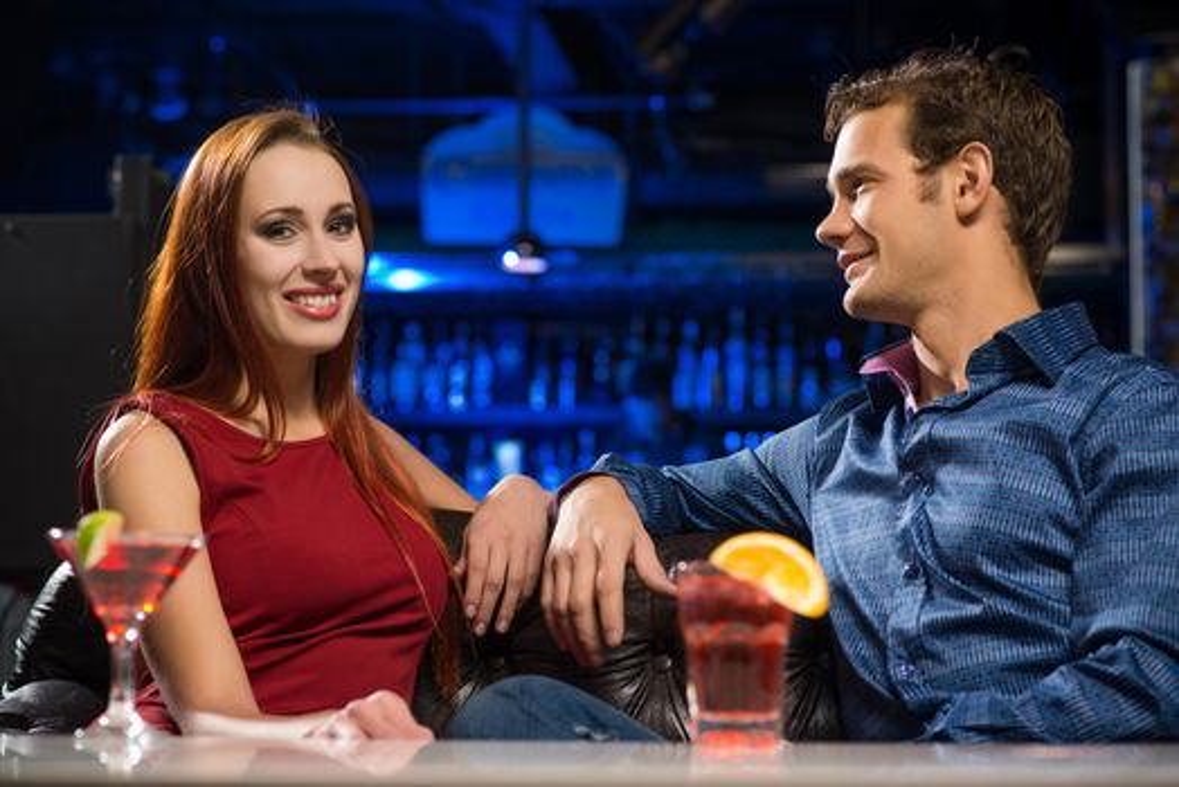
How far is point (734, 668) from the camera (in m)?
1.597
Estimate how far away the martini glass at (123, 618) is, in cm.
165.0
